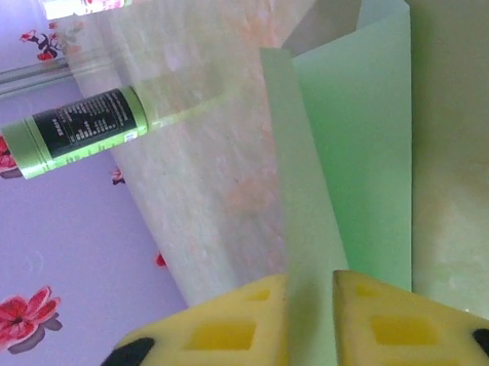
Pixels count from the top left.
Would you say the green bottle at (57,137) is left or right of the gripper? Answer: left
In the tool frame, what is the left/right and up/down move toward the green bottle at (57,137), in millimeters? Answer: 208 left, 69 down
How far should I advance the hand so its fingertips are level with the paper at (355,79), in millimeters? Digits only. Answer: 42
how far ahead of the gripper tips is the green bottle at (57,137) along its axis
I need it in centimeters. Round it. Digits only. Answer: 23
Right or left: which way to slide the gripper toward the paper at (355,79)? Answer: right
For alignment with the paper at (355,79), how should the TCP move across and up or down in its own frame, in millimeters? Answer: 13 right, 38 up
